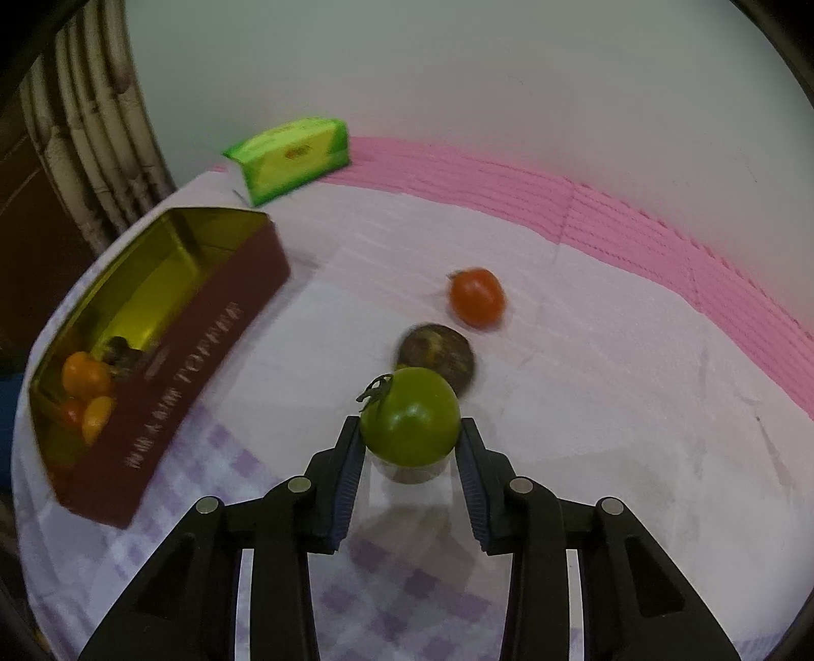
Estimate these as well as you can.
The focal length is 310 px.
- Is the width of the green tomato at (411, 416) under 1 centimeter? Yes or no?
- No.
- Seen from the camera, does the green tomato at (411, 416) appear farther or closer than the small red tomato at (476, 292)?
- Closer.
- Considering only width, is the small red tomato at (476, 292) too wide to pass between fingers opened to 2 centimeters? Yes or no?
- Yes.
